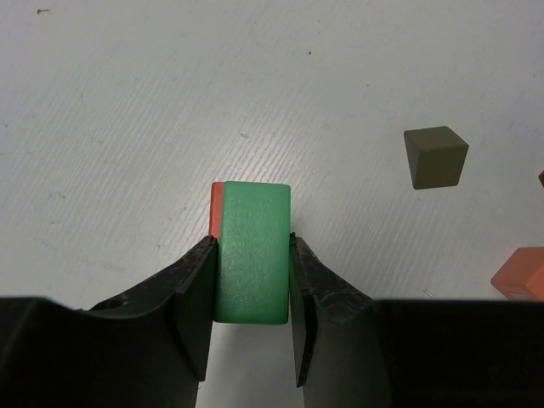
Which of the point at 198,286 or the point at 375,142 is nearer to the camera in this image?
the point at 198,286

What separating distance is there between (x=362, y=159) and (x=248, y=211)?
0.356 feet

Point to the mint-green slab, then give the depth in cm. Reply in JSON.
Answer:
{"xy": [252, 217], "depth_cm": 13.9}

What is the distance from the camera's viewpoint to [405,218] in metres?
0.210

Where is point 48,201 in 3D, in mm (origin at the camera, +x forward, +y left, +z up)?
(219, 144, 4)

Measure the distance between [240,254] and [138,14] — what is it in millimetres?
207

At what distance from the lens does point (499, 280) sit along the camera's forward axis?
196mm

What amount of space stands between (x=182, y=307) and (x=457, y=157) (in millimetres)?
188

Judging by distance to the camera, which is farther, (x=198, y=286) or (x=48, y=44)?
(x=48, y=44)

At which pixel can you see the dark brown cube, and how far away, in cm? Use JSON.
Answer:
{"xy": [435, 156], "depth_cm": 19.8}

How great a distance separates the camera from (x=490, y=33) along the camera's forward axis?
0.227 meters

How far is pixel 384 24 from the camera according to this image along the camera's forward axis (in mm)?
231

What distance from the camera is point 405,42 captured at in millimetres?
228

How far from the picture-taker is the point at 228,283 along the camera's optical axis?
0.131 m

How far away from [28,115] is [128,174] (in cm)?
8.6

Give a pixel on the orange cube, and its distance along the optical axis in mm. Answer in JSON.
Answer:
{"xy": [520, 274], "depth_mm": 183}

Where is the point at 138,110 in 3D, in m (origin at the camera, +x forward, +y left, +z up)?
(0.227, 0.087, 0.066)

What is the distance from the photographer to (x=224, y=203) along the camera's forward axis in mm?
141

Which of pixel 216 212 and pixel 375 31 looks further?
pixel 375 31

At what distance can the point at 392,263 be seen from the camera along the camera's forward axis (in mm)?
206
